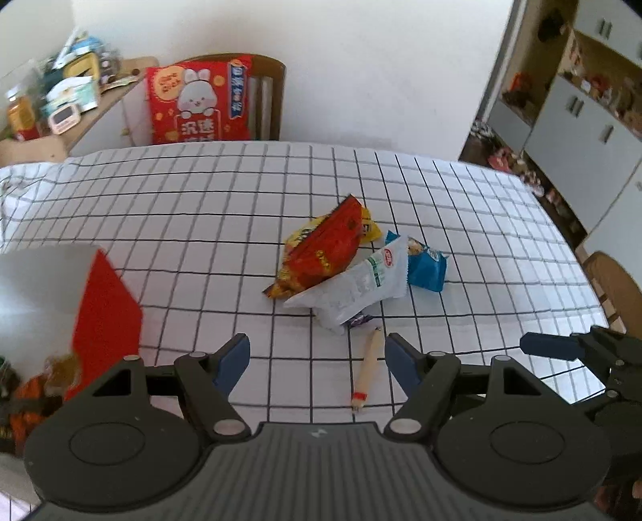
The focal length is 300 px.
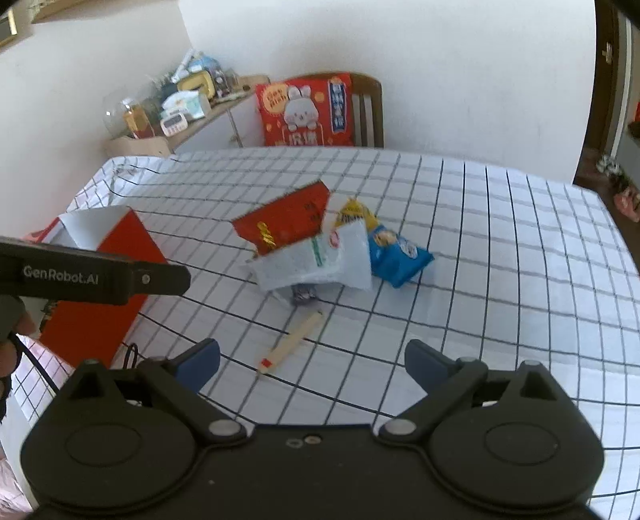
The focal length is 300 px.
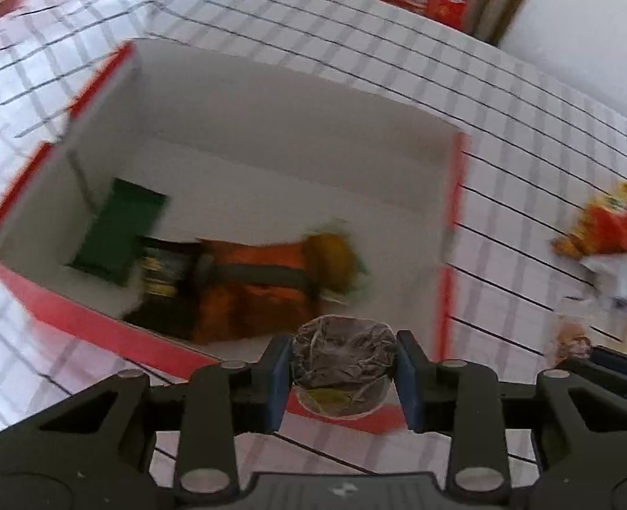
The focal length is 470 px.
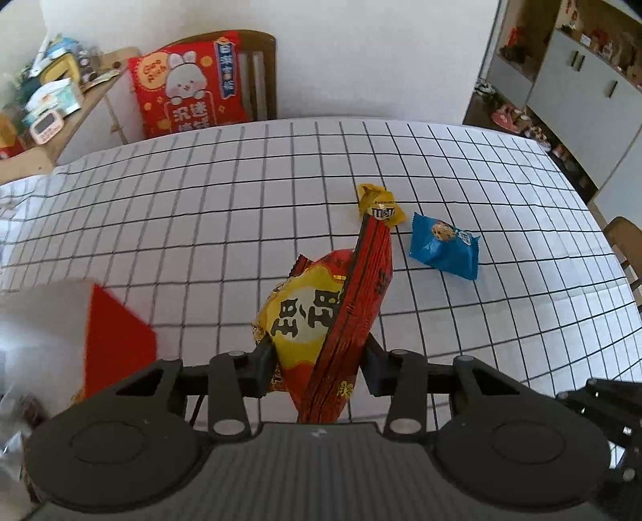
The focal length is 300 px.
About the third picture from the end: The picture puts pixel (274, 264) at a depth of 29 centimetres.
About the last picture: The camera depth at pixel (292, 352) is 12 centimetres.
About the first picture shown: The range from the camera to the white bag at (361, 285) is 27 centimetres.
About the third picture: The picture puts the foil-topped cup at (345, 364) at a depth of 14 centimetres.
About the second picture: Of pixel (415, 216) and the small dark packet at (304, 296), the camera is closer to the small dark packet at (304, 296).
